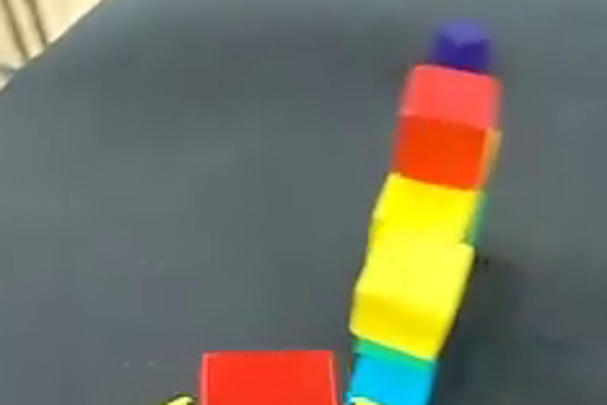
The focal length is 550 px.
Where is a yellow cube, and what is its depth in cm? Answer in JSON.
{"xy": [411, 289], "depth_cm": 16.3}
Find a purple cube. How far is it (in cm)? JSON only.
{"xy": [463, 45], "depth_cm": 35.5}
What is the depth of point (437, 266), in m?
0.167
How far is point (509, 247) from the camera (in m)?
0.278
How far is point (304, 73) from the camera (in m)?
0.382
